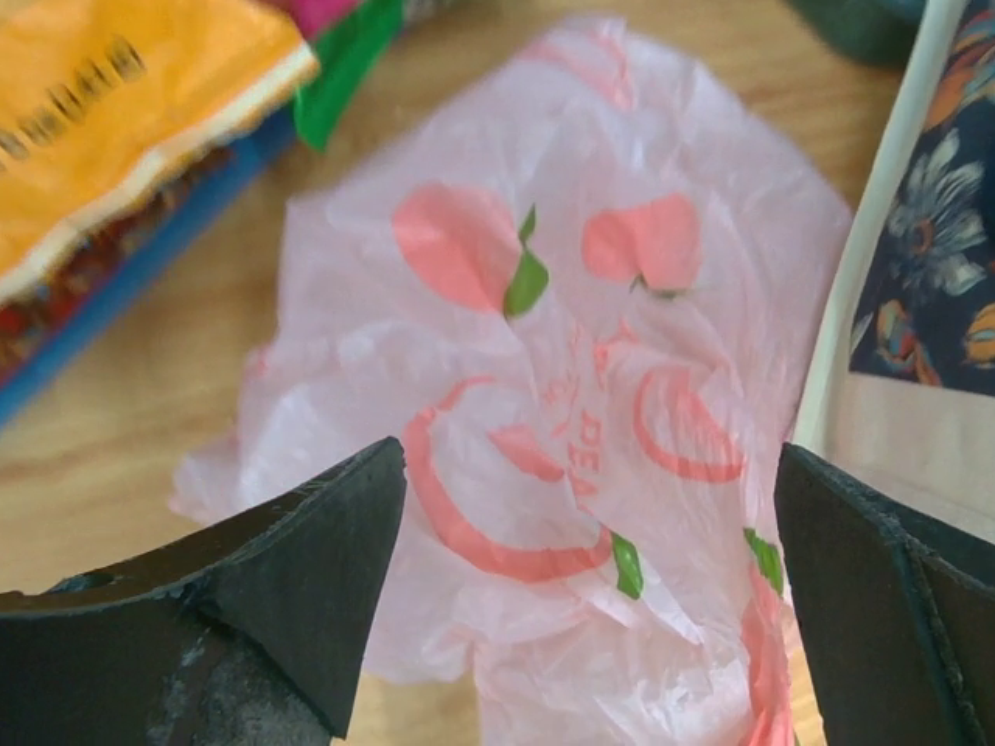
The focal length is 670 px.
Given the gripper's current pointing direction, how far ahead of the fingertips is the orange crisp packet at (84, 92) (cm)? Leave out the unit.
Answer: 8.9
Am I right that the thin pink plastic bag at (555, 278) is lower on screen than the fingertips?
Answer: no
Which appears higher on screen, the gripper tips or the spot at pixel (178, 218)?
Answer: the spot at pixel (178, 218)
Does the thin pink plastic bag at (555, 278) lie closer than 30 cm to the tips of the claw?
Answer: yes
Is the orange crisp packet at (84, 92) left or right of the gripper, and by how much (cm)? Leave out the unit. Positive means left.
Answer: 13.4
